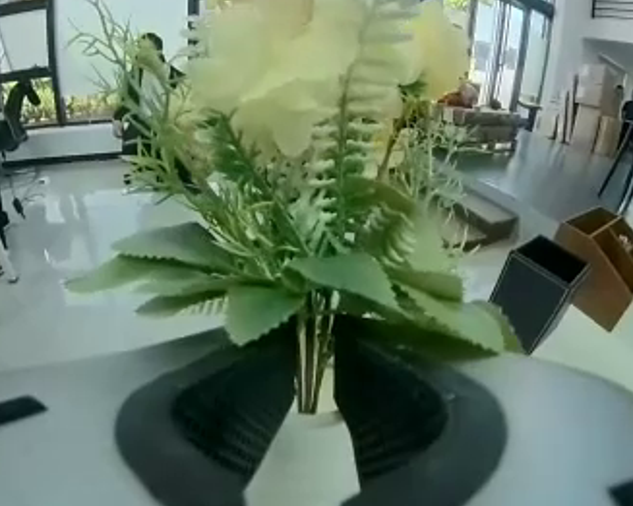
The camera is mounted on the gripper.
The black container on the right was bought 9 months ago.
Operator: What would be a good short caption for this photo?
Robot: Pale flowers in a white vase
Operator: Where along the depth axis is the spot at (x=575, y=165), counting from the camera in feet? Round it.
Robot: about 9ft
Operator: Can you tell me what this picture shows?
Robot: A bouquet of pale yellow flowers with green leaves stands in a white vase on a table, with dark and brown containers nearby and a bright room with large windows behind.
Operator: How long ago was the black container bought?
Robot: 9 months ago
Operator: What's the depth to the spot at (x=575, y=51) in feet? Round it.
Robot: about 12ft
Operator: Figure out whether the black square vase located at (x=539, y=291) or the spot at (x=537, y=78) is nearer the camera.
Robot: the black square vase located at (x=539, y=291)
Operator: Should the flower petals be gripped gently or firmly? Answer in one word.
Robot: Gently
